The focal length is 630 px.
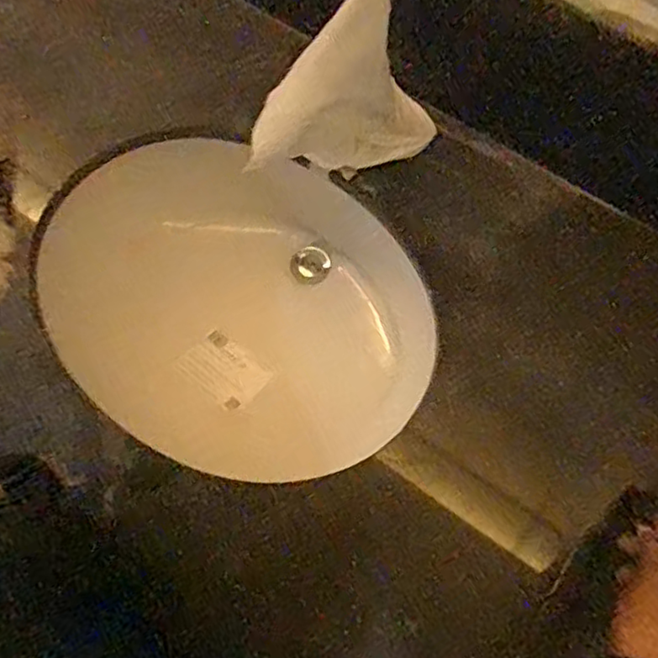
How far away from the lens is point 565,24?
0.507 meters

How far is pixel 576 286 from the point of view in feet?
1.891

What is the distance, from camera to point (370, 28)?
1.688 feet

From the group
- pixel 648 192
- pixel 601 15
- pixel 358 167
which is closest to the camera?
pixel 601 15

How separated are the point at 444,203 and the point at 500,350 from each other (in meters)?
0.157

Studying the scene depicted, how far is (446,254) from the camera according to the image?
0.634m

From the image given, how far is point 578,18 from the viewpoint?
0.499 m

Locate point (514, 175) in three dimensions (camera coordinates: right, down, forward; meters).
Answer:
(0.179, -0.148, 0.599)

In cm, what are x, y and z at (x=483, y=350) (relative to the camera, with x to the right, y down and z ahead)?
(14.9, 2.1, 60.6)

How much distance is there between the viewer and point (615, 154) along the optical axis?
1.775ft

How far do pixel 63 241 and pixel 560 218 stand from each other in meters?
0.540

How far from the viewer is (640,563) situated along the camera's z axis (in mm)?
476

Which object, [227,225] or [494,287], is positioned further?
[227,225]

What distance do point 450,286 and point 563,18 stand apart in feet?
0.838

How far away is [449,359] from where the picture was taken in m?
0.617

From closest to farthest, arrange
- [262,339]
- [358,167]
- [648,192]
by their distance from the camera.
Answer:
[648,192], [358,167], [262,339]

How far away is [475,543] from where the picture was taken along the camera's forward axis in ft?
1.892

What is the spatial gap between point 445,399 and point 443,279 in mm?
120

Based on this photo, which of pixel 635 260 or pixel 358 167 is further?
pixel 358 167

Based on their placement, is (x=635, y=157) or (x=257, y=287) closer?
(x=635, y=157)

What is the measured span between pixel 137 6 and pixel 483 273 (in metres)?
0.449

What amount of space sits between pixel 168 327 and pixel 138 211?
0.146 m

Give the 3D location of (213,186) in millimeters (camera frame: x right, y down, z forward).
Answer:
(-146, -180, 795)
